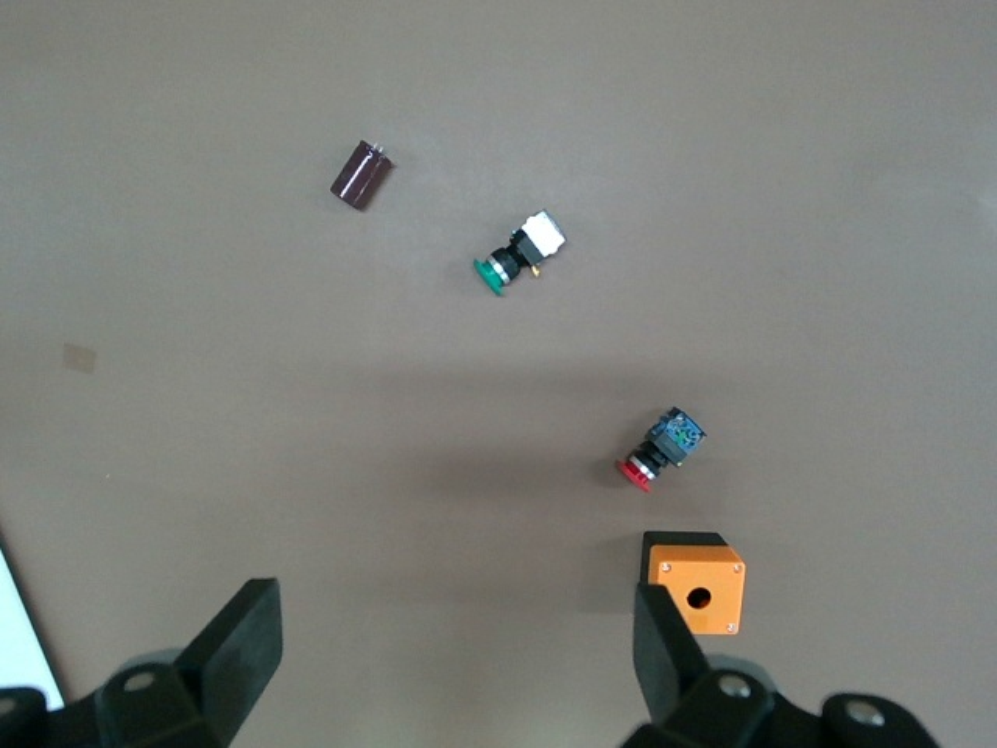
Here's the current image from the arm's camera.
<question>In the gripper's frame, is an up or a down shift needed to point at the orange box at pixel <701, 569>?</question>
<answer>Shift down.</answer>
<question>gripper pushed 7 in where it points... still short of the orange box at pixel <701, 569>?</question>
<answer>yes</answer>
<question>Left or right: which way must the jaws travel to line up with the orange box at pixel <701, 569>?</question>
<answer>I'd say right.</answer>
